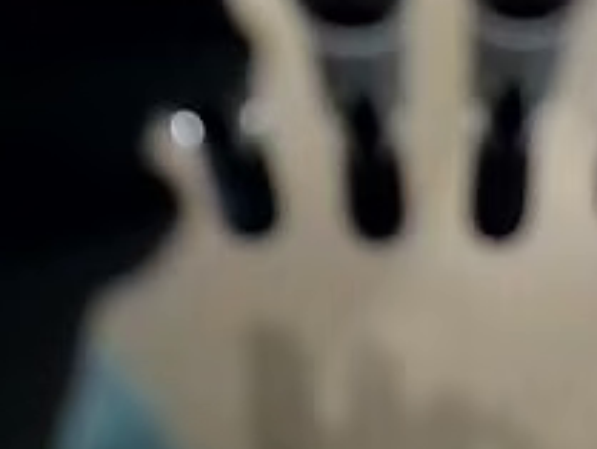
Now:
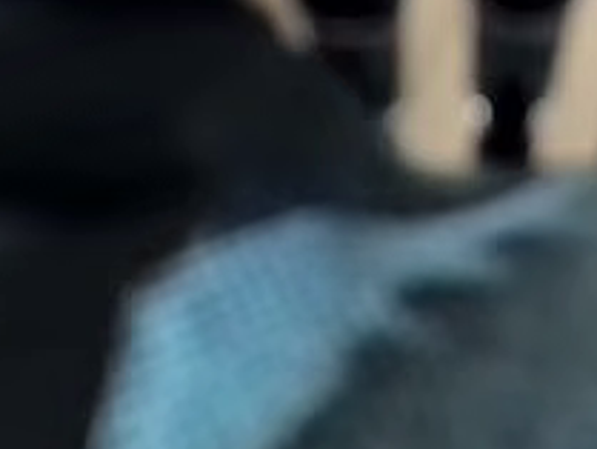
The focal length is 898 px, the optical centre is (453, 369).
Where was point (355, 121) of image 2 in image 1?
on the gripper
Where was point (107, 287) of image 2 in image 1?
on the gripper
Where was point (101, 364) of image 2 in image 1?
on the gripper
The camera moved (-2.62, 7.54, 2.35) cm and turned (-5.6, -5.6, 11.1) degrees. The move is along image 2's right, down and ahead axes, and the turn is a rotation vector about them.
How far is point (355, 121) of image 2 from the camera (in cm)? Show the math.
Match in image 1: it moves with the camera, so can't triangulate
Depth ~ 10.4 cm
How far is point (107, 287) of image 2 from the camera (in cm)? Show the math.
Match in image 1: it moves with the camera, so can't triangulate
Depth ~ 5.9 cm
